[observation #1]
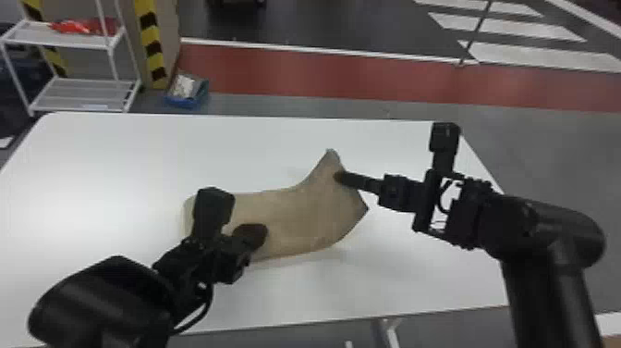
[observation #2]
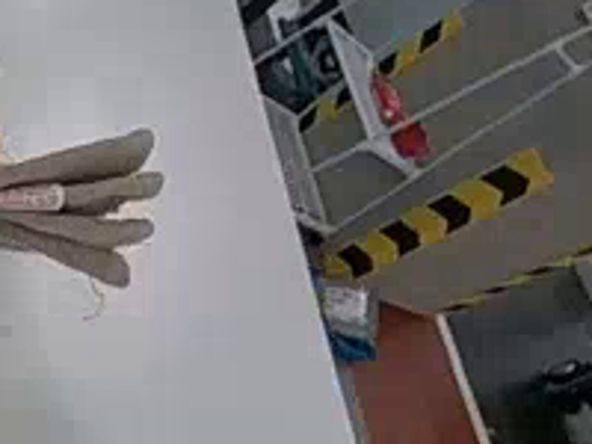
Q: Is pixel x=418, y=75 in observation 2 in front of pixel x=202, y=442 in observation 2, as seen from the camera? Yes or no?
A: no
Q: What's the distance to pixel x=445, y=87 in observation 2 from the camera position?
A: 2.3m
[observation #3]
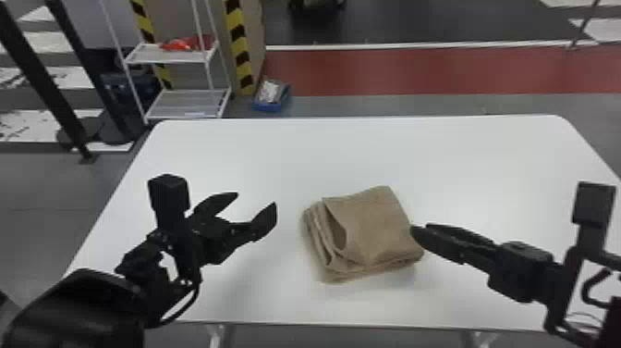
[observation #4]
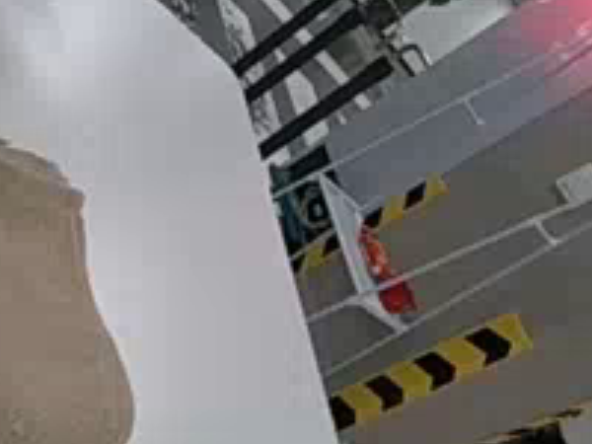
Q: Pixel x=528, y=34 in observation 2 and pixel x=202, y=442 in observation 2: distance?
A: 2.1m
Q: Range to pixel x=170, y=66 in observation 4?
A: 0.8m
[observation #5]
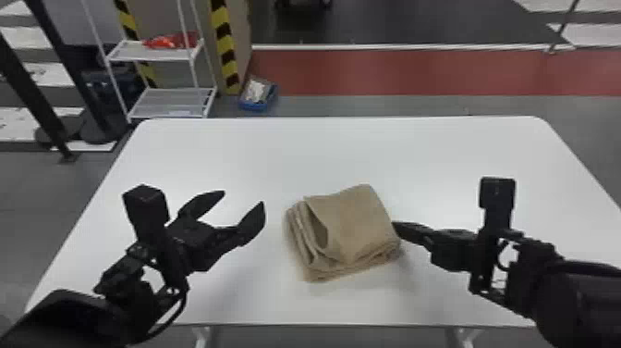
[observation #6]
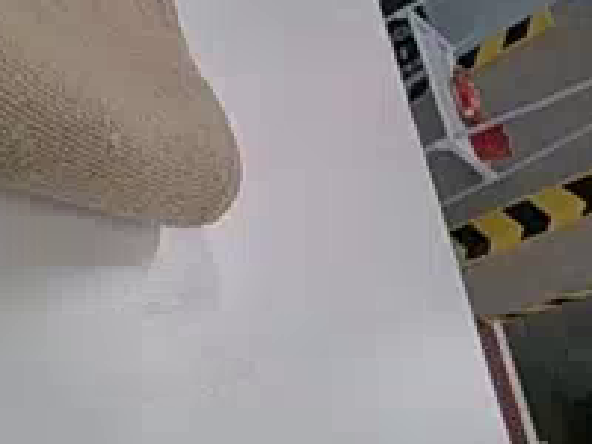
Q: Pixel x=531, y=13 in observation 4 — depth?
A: 2.7m
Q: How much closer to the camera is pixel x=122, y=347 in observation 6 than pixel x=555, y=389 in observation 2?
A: 3.7m
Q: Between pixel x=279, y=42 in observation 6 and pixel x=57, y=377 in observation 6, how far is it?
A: 0.3m
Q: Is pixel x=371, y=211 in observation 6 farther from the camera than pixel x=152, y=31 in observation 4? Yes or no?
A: no
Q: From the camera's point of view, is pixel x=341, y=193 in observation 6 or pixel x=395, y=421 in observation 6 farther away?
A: pixel x=341, y=193 in observation 6
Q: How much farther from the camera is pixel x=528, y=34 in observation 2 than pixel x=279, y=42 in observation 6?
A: 1.7m
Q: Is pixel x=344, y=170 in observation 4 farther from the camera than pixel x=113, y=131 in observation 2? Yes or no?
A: yes
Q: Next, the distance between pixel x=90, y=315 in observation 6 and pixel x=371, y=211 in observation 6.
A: 0.3m
